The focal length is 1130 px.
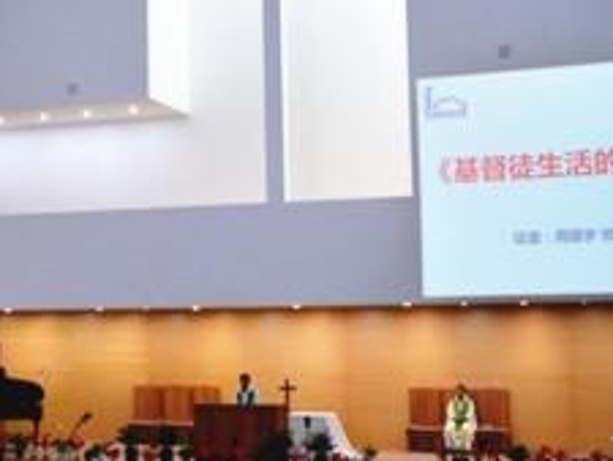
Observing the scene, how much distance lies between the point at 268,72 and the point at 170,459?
6.52 metres

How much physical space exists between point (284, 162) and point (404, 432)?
473 centimetres

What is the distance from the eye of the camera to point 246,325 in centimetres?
1953

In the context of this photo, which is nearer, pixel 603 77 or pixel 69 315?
pixel 603 77

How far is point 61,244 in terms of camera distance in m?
18.8

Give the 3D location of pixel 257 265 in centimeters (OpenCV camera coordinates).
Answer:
(-79, 55, 1793)

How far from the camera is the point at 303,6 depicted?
1937cm

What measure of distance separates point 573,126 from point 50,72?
8.52 m

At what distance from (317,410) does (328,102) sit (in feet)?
16.9

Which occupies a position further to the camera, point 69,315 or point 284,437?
point 69,315

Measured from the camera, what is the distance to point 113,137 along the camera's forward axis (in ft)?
65.3

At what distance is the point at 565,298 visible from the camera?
16.4 meters

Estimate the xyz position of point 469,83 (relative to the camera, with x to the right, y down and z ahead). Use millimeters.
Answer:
(2262, -2075, 16231)

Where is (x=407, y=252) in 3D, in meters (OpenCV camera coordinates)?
(1.48, 0.32, 17.34)

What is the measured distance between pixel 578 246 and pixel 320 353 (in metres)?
5.22

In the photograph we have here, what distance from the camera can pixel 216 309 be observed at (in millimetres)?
19558

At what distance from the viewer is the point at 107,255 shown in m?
18.6

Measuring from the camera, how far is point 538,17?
673 inches

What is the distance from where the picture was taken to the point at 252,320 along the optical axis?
19504 millimetres

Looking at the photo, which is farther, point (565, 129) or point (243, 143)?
point (243, 143)

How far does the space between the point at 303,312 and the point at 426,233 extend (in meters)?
3.70
